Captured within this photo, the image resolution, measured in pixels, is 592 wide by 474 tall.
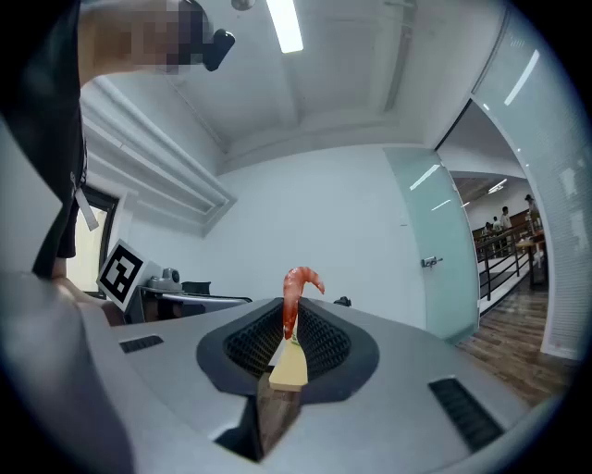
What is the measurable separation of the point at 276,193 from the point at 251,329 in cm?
158.5

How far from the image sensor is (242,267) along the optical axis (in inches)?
56.51

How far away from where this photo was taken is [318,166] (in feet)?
5.024

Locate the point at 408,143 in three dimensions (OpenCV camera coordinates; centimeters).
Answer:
(156.5, -126.3, 142.2)

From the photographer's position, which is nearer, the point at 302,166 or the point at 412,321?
the point at 412,321

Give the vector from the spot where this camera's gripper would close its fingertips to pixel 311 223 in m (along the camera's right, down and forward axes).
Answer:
(0.163, -0.157, 1.289)

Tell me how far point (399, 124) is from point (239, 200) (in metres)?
2.786

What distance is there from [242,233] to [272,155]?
123.3 cm

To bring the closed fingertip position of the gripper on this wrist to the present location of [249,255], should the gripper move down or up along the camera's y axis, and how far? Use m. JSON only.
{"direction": "down", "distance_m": 0.185}

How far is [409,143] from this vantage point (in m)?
1.329

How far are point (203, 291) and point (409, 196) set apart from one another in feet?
6.992

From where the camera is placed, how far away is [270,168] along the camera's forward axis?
5.436 ft

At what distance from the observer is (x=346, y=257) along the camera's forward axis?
125.5cm

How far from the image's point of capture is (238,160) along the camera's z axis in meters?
2.003

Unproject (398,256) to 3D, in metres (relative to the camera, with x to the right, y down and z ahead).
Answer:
(0.981, 0.221, 1.156)

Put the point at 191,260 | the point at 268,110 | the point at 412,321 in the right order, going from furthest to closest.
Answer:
the point at 268,110 > the point at 191,260 > the point at 412,321

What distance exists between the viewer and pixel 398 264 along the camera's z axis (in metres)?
1.141

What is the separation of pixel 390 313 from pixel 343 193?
1.281 metres

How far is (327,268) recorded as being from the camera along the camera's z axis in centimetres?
126.7

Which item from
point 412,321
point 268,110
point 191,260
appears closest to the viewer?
point 412,321

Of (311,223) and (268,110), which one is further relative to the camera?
(268,110)

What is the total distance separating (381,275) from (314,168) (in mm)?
1346

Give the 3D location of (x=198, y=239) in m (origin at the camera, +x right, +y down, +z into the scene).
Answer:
(-1.227, 0.069, 1.554)

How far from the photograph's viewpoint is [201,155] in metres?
1.583

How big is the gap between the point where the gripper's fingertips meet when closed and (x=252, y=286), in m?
1.421

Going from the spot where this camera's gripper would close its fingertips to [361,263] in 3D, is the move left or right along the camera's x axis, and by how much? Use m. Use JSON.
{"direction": "right", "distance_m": 0.616}

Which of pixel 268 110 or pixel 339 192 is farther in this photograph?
pixel 268 110
